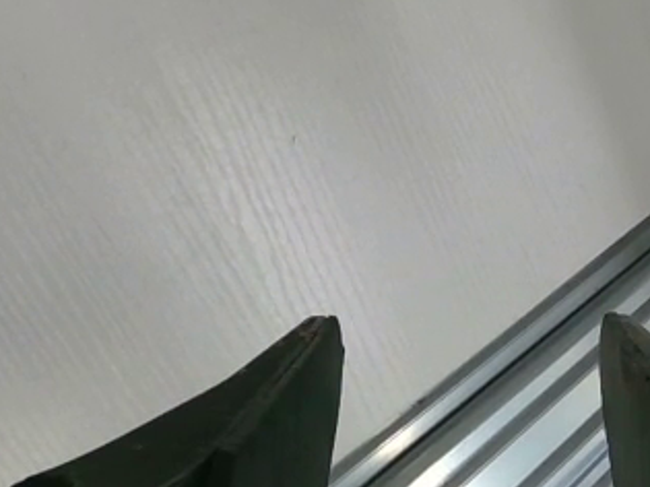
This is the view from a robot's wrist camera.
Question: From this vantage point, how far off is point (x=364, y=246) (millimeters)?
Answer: About 346 millimeters

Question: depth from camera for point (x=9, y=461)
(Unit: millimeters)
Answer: About 287 millimeters

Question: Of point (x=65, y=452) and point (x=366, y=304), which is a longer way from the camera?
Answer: Point (x=366, y=304)

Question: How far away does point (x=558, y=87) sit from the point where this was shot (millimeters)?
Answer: About 397 millimeters

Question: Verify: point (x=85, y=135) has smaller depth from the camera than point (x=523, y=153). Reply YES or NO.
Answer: YES

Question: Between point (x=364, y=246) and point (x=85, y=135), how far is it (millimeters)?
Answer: About 117 millimeters

